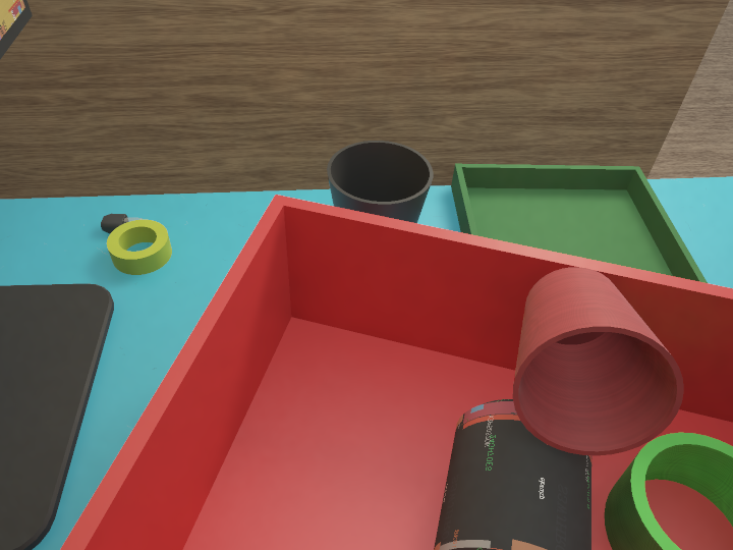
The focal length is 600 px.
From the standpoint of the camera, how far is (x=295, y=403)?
43.6 centimetres

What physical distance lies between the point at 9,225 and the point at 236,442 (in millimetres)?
324

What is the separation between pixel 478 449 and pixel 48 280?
1.271 feet

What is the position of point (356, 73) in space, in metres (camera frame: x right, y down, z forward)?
(-0.014, -0.284, 0.853)

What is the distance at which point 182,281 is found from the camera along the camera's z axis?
0.519m

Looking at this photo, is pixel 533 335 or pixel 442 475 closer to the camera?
pixel 533 335

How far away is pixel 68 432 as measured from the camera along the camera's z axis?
405 millimetres

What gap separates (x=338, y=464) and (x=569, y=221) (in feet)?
1.110

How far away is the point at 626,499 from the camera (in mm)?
356

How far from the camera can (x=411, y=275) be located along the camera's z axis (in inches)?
16.66

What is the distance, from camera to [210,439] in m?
0.368

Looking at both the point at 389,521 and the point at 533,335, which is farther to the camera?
the point at 389,521

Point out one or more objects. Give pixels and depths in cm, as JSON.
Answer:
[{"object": "cup", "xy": [380, 179], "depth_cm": 55.0}]

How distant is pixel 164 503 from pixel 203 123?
2.207 feet

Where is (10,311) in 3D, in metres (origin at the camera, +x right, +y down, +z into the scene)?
(-0.281, 0.028, 0.475)

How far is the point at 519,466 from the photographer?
0.322 meters

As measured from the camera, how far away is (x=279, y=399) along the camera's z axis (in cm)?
43.8

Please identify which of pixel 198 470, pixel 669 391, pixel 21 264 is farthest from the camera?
pixel 21 264
